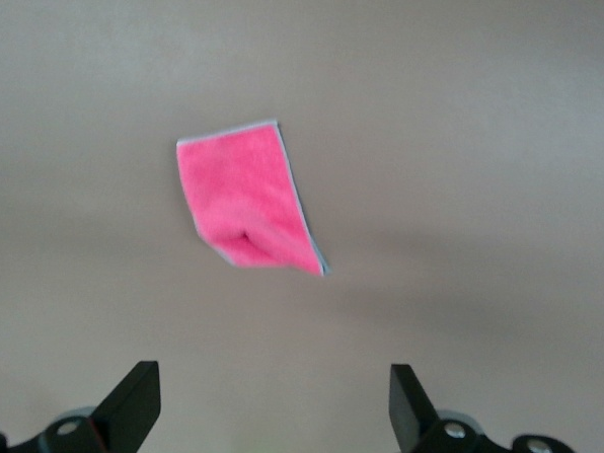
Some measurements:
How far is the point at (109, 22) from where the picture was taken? 18.3 inches
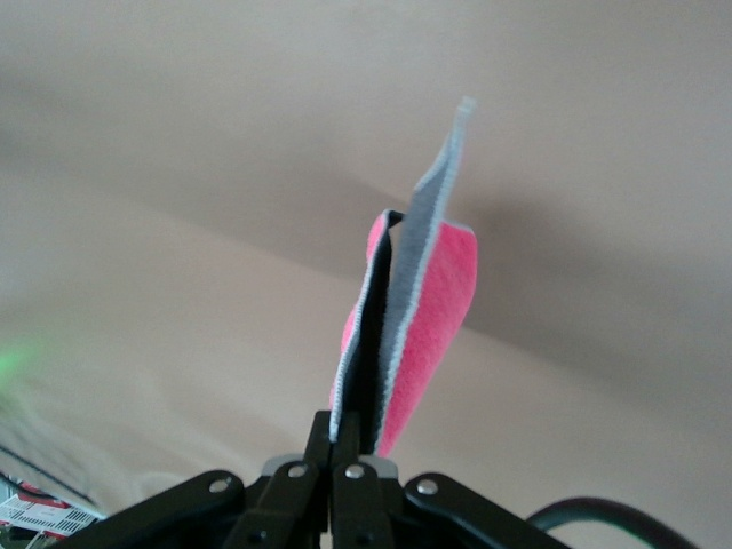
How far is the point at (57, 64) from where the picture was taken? 19.4 inches
